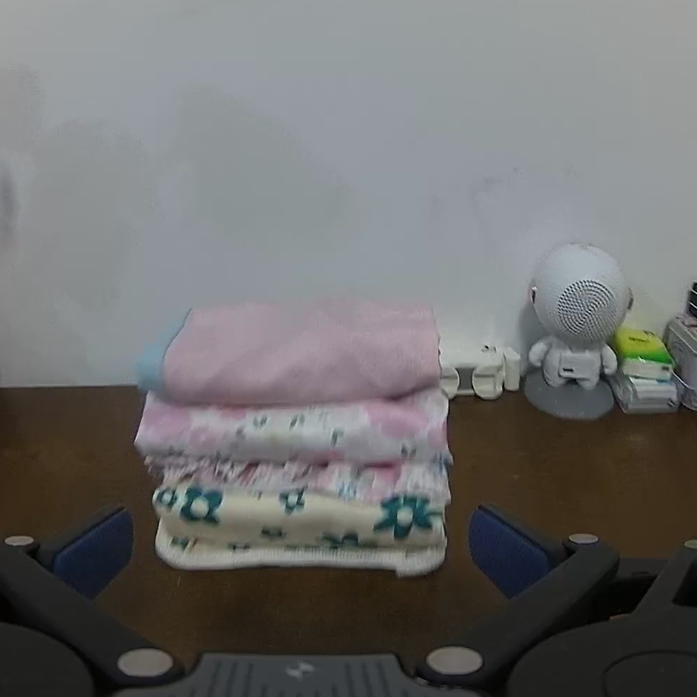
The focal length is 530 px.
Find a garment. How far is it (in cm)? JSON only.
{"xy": [328, 350], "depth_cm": 26.7}
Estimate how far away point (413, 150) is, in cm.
39.5
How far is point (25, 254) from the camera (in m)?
0.504
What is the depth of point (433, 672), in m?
0.056
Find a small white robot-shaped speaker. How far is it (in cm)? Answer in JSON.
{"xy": [579, 292], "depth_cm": 35.4}
